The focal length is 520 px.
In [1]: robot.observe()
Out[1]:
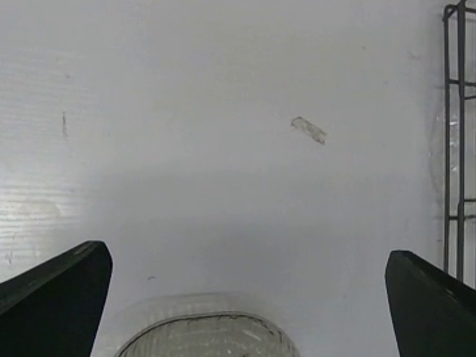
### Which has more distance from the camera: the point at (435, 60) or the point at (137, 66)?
The point at (435, 60).

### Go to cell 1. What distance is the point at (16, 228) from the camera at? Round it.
Approximately 0.33 m.

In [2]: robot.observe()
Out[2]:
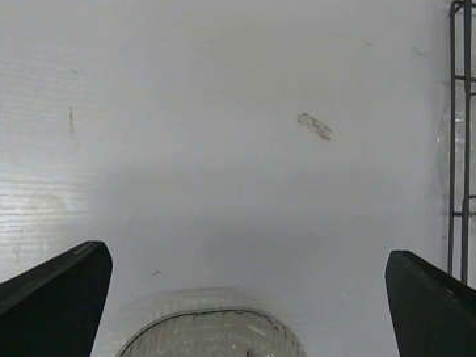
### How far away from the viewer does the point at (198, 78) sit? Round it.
Approximately 0.37 m.

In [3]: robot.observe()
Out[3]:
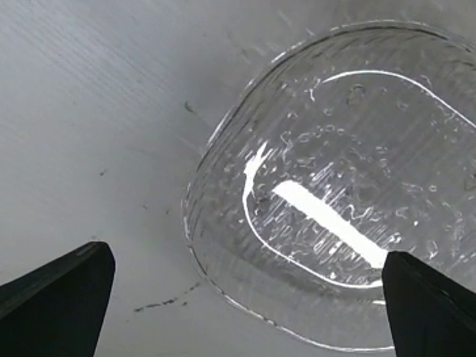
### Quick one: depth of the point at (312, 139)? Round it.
Approximately 0.21 m.

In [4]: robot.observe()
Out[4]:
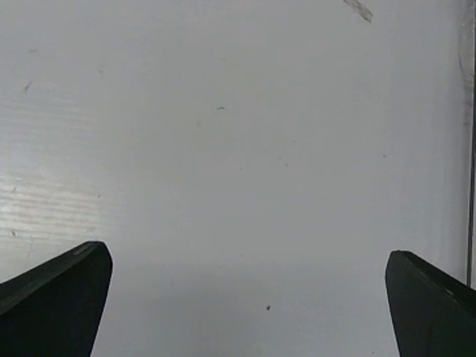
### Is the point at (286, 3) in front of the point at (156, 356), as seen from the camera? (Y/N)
N.

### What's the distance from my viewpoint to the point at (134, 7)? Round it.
Approximately 0.39 m.

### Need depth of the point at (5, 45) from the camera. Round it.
Approximately 0.36 m.

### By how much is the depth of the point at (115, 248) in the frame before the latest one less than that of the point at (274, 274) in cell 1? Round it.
0.13 m.

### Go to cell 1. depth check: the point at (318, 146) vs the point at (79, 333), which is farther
The point at (318, 146).

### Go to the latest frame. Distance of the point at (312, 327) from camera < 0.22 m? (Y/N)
N.

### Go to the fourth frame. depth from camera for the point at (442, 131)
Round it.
Approximately 0.46 m.

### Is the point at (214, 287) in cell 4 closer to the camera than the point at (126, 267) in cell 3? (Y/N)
N.

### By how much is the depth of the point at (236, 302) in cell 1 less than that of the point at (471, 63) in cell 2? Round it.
0.06 m.

